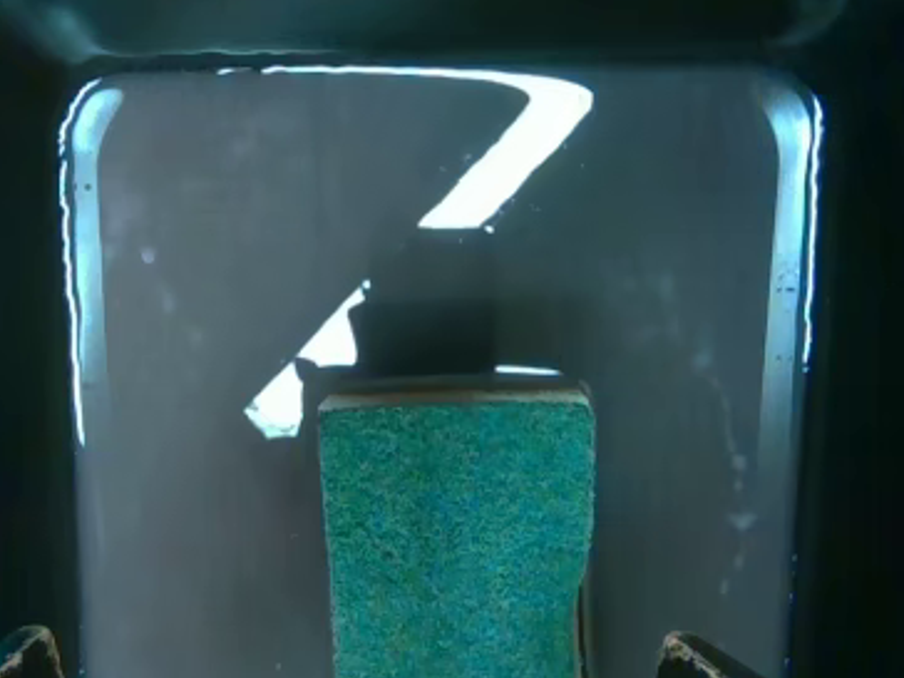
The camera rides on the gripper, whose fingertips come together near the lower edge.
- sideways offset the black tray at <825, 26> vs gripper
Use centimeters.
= right by 9.0
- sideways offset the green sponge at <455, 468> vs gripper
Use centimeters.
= right by 2.0
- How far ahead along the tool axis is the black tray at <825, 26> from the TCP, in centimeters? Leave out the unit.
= 9.6
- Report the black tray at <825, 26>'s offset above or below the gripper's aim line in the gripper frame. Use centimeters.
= up by 6.9
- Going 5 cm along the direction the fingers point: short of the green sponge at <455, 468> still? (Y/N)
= Y.
